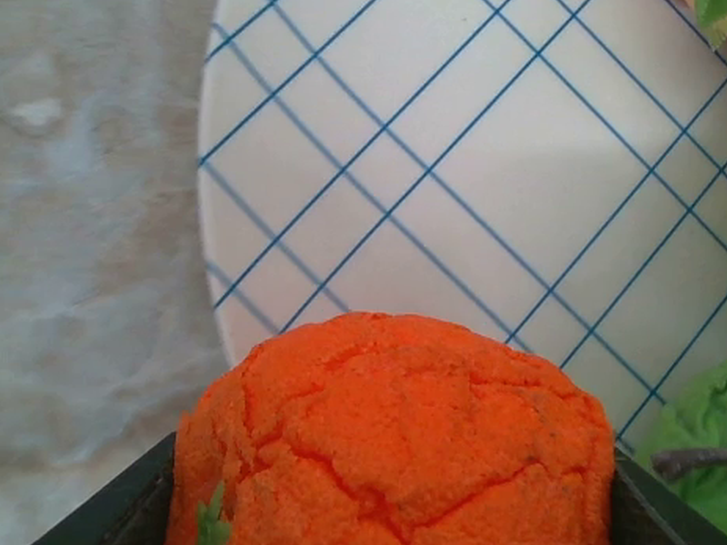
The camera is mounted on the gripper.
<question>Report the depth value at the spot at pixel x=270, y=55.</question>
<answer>It's 0.12 m away.</answer>
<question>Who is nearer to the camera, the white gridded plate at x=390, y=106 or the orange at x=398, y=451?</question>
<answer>It looks like the orange is nearer.</answer>
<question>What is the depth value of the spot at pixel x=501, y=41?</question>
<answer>It's about 0.13 m away.</answer>
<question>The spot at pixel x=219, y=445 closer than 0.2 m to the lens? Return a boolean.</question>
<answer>true</answer>
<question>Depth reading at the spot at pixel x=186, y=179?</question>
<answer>Depth: 0.12 m.</answer>
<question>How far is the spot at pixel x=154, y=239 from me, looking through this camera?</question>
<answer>Depth: 0.12 m.</answer>
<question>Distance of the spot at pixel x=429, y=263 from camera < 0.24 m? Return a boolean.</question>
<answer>true</answer>
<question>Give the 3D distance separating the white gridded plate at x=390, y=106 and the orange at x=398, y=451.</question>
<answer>They're about 0.07 m apart.</answer>
